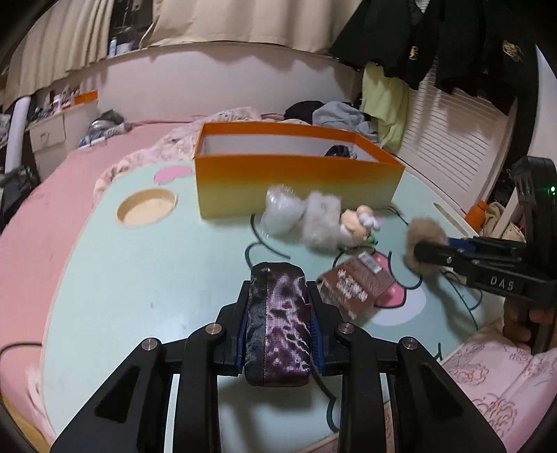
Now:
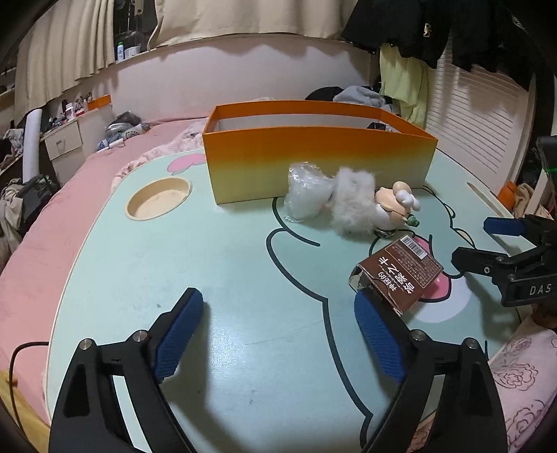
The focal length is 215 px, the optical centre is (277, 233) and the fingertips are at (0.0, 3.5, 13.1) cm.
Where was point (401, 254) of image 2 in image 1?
[358, 268]
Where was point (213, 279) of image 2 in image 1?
[199, 285]
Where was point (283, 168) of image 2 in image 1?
[262, 189]
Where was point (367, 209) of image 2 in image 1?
[332, 229]
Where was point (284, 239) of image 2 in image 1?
[260, 252]
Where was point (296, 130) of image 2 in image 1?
[277, 158]
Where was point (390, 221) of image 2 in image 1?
[352, 239]
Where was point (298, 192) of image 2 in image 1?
[274, 213]
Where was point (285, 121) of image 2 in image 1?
[266, 141]
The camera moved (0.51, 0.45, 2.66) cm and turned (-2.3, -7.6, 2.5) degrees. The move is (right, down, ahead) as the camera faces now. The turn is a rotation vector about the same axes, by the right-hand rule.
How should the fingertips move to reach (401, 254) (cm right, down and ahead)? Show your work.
Match in image 1: (358, 268)
Lens distortion: too large to triangulate
Depth ≈ 11.8 cm
Right of the camera ≈ 7.8 cm
Down from the camera ≈ 1.4 cm
Offset = (right, down, depth) - fingertips = (7.8, 1.4, 11.8) - (0.0, 3.5, 13.1) = (7.8, -2.1, -1.3) cm
Is that point where the fingertips would close? no
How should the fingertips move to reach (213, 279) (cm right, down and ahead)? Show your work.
Match in image 1: (199, 285)
Lens distortion: too large to triangulate
Depth ≈ 13.2 cm
Right of the camera ≈ -4.1 cm
Down from the camera ≈ 3.0 cm
Offset = (right, down, depth) - fingertips = (-4.1, 3.0, 13.2) - (0.0, 3.5, 13.1) = (-4.1, -0.5, 0.1) cm
Is that point where the fingertips would close? maybe
